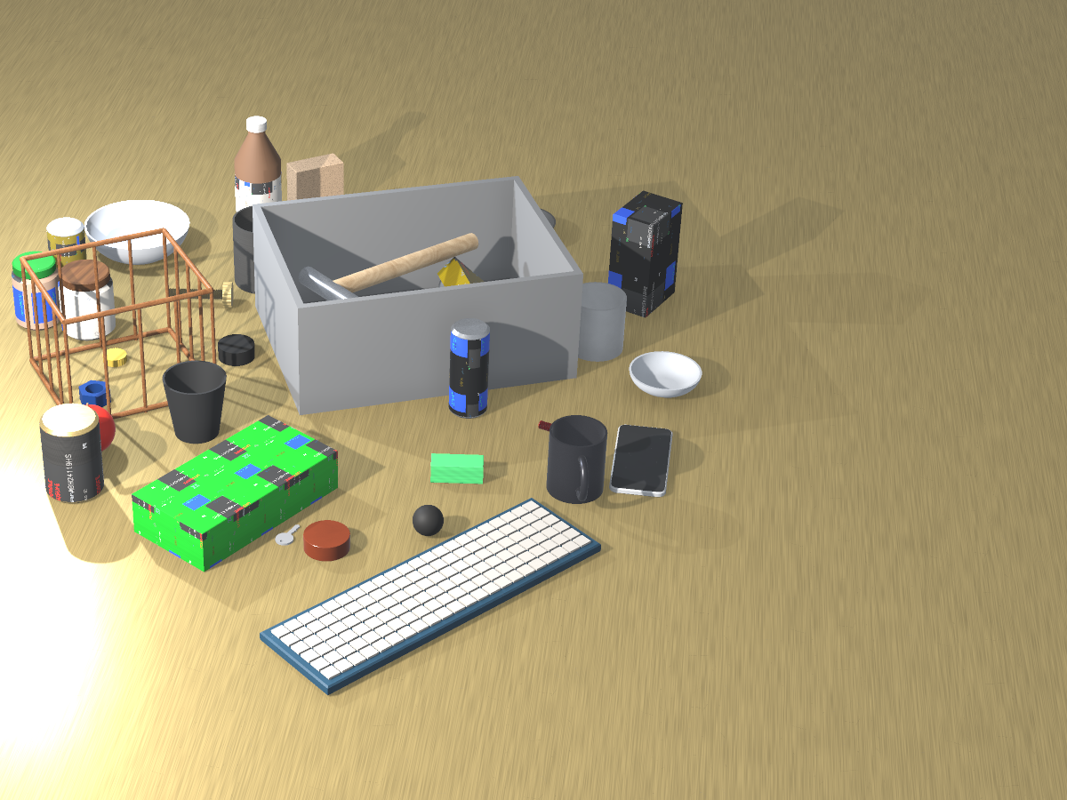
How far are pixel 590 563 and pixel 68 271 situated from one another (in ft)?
2.956

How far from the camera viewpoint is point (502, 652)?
256.9 cm

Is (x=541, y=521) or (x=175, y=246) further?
(x=175, y=246)

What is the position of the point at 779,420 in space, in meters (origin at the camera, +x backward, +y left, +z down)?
(-3.012, -0.341, 0.029)

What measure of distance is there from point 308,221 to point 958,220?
3.567ft

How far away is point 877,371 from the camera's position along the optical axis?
10.279ft

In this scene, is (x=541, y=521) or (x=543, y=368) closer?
(x=541, y=521)

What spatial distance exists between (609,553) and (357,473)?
36.3 centimetres

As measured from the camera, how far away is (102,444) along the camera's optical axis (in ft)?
9.340

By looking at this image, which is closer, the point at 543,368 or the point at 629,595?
the point at 629,595

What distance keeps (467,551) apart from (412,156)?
1116 mm

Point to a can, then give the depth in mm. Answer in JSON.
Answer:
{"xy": [71, 452], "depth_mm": 2732}

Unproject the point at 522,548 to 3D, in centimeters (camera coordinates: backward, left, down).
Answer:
(-271.3, 1.4, 18.5)

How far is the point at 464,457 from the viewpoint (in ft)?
9.370

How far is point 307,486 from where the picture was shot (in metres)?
2.776

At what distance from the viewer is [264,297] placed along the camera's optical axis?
3.121m

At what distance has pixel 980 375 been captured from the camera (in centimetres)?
313.5

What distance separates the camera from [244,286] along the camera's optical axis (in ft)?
10.633
